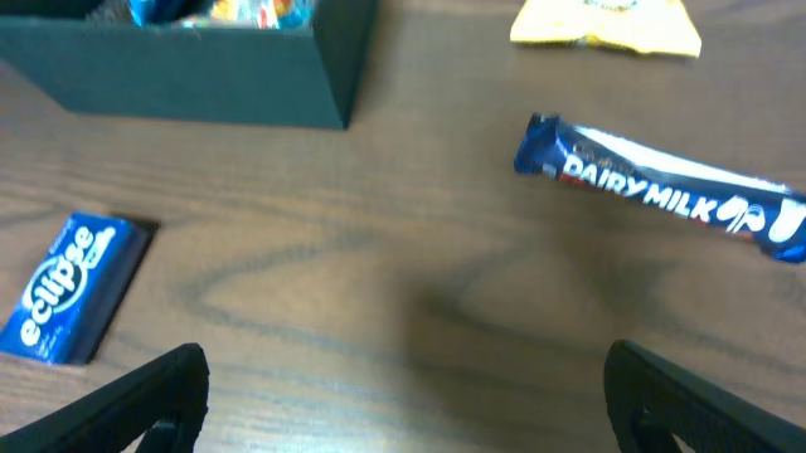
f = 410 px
How far apart sideways are the gripper tips and the blue chocolate bar at [73, 291], and in what direction (centimeters)? Format: JSON Use signs: + is right. -> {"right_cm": -17}
From this vantage point, how far off is the blue chocolate bar at [73, 291] (centimeters)? Format: JSON -> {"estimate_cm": 20}
